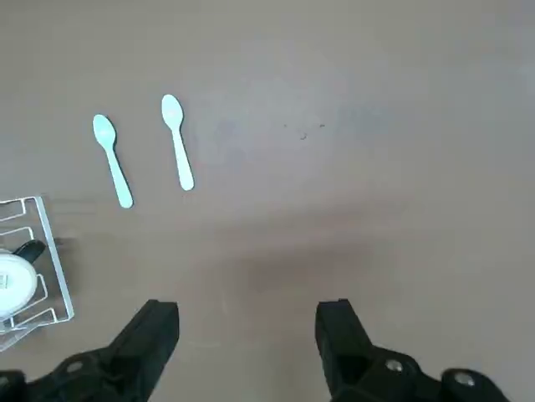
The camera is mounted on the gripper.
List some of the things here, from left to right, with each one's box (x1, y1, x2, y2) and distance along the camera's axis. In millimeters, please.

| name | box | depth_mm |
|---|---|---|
| white wire dish rack | [0, 197, 74, 352] | 559 |
| white cup with black handle | [0, 240, 46, 321] | 455 |
| light blue plastic spoon | [93, 115, 133, 209] | 536 |
| light blue plastic spoon | [161, 95, 194, 191] | 533 |

